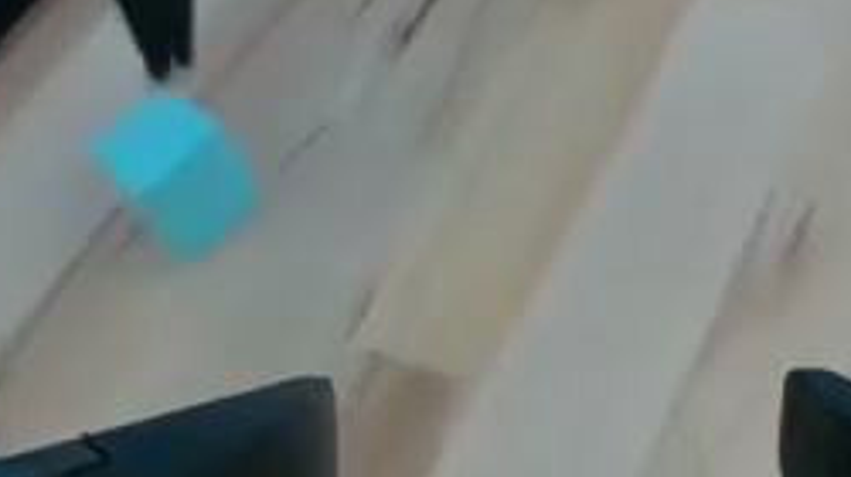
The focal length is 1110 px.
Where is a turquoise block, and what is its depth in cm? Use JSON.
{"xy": [165, 151], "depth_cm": 29.4}
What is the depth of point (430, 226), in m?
0.297
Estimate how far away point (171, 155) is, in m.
0.293
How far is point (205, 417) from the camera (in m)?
0.094
